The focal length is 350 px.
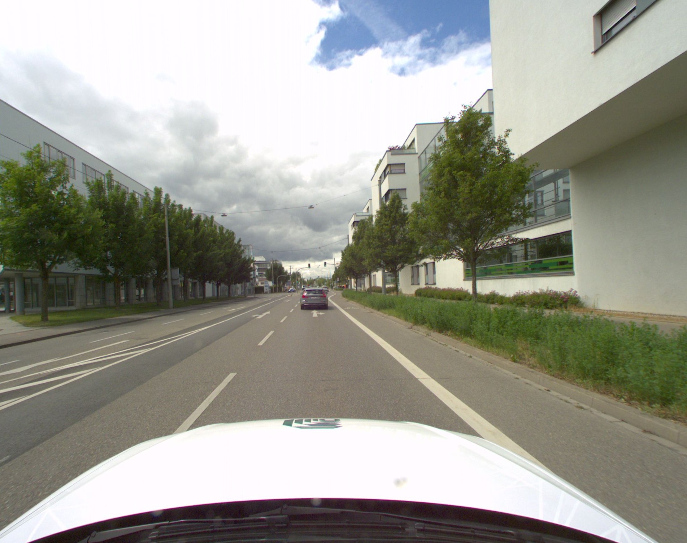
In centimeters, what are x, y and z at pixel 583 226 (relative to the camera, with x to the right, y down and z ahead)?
(1069, -194, 1723)

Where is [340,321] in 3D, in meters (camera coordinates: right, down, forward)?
(-0.19, 2.04, 14.25)

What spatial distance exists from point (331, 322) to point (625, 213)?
12.2 m

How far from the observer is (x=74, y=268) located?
24701mm

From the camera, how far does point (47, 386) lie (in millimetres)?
5439

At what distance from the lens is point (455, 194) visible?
34.8 ft

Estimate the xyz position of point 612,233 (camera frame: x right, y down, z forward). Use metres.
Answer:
(10.85, -1.51, 15.70)

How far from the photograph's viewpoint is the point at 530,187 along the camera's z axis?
38.0ft

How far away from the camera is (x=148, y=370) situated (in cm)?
630

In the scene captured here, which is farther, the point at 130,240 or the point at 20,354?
the point at 130,240

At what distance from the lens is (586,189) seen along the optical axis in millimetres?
16999

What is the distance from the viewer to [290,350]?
8123 mm

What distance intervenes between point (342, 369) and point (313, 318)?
9.36m

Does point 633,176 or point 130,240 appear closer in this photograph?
point 633,176

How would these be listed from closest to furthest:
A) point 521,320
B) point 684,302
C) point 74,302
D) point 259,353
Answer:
1. point 259,353
2. point 521,320
3. point 684,302
4. point 74,302

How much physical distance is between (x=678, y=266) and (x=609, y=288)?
2.97 m

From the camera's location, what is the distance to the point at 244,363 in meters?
6.63

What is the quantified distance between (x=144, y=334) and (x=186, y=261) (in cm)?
2364

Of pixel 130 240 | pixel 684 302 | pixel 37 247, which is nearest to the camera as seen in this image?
pixel 684 302

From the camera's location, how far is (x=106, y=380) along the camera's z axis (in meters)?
5.63

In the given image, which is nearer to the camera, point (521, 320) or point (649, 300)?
point (521, 320)

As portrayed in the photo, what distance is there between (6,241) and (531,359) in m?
23.2

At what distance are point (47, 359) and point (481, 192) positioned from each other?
12.5m
